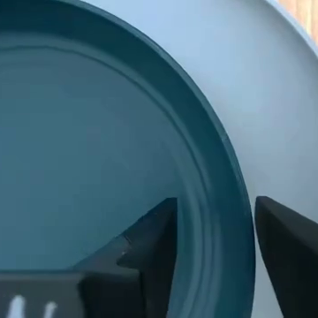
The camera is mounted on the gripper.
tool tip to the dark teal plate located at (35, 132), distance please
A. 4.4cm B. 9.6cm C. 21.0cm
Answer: B. 9.6cm
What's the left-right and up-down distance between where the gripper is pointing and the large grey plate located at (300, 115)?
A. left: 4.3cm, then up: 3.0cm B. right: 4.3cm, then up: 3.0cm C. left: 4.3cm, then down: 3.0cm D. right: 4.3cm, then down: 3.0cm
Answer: B. right: 4.3cm, then up: 3.0cm
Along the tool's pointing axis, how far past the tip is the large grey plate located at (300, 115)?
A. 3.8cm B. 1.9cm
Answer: A. 3.8cm
